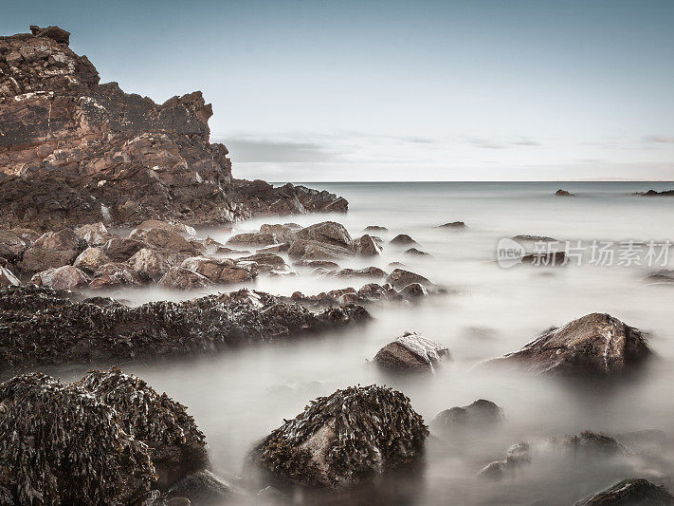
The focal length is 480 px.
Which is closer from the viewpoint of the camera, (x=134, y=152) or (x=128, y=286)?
(x=128, y=286)

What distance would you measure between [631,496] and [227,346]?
15.1 feet

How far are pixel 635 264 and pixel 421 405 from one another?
39.3 feet

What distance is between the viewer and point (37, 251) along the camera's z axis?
10313 mm

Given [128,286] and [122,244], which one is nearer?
[128,286]

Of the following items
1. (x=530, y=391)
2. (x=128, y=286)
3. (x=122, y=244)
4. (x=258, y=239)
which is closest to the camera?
(x=530, y=391)

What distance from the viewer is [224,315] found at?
6670 mm

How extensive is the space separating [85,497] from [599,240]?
21.4 metres

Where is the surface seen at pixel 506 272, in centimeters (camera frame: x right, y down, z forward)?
(432, 51, 1227)

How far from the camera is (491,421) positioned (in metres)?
4.58

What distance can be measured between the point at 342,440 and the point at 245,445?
1.09 m

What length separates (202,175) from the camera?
30.2 meters

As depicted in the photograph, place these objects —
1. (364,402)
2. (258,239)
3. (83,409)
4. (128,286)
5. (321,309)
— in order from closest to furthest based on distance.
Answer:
(83,409) → (364,402) → (321,309) → (128,286) → (258,239)

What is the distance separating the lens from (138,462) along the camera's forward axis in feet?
10.5

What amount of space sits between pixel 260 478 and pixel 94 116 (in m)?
29.8

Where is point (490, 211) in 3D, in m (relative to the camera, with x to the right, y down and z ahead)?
(11.66, -3.17, 36.58)

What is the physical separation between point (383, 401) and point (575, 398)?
99.7 inches

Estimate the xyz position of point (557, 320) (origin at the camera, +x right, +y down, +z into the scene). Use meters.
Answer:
(3.89, 1.19, 8.49)

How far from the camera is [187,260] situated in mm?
10213

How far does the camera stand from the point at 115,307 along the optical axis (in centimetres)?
668

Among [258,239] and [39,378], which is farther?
[258,239]

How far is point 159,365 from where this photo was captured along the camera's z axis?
570 cm

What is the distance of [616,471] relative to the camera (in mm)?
3850
